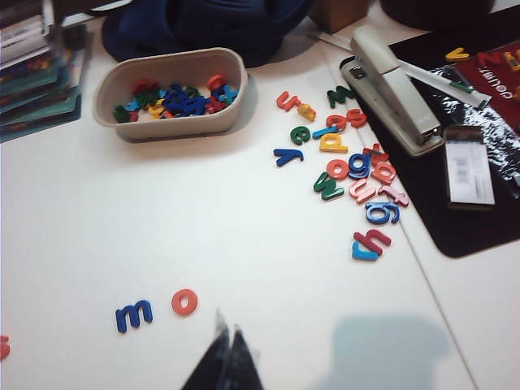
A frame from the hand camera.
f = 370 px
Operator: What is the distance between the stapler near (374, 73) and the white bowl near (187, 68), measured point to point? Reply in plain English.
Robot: The distance of the stapler near (374, 73) from the white bowl near (187, 68) is about 23.7 centimetres.
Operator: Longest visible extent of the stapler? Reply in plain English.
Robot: The estimate for the length of the stapler is 15.2 centimetres.
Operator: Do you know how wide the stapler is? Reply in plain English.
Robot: The stapler has a width of 5.2 centimetres.
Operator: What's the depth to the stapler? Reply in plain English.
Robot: The depth of the stapler is 40.6 centimetres.
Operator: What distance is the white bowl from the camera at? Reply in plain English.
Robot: From the viewpoint of this photo, the white bowl is 48.4 centimetres away.
